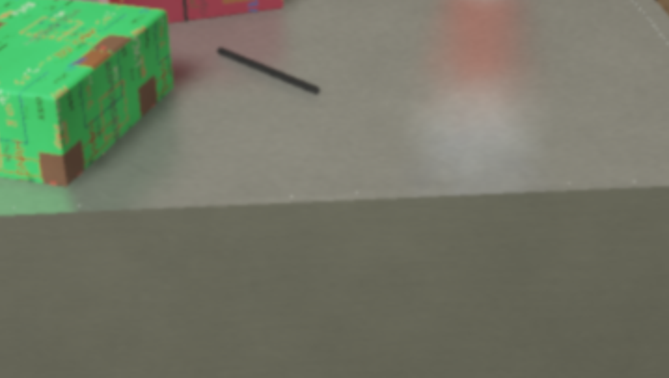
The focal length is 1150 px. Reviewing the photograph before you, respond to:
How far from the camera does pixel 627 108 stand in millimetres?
410

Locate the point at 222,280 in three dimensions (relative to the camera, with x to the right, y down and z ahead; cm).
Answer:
(-3.6, 2.9, 36.9)

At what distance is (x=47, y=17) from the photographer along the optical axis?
0.410 metres

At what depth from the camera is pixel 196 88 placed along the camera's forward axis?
0.431 metres

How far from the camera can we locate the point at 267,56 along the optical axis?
457mm

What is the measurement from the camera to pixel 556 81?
1.416ft

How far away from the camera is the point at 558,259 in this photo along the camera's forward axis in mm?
372

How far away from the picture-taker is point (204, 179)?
14.55 inches

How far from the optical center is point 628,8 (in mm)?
497

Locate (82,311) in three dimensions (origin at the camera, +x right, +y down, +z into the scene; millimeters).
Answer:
(-81, 39, 372)

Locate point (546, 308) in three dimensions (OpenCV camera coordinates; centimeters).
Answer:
(7.0, 3.9, 38.2)

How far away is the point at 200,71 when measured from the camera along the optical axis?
1.459 feet
